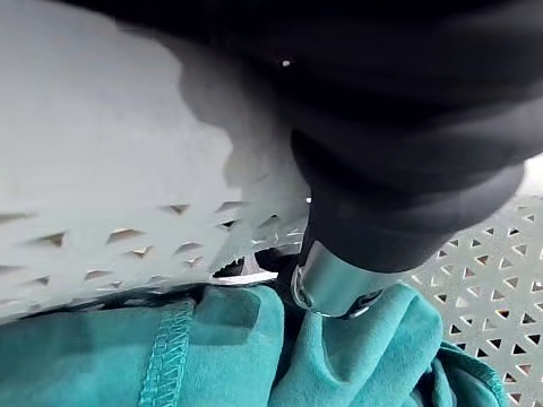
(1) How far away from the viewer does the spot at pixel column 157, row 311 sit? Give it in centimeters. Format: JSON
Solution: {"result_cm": 9.9}
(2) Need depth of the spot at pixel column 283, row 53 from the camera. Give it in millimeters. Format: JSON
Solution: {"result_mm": 61}
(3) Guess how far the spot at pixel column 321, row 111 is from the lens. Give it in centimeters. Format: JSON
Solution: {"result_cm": 6.3}
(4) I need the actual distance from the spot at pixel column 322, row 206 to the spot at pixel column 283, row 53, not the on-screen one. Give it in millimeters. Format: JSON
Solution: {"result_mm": 33}
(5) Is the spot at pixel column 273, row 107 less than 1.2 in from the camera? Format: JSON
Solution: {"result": false}
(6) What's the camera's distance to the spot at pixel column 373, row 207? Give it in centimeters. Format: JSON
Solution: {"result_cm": 7.1}
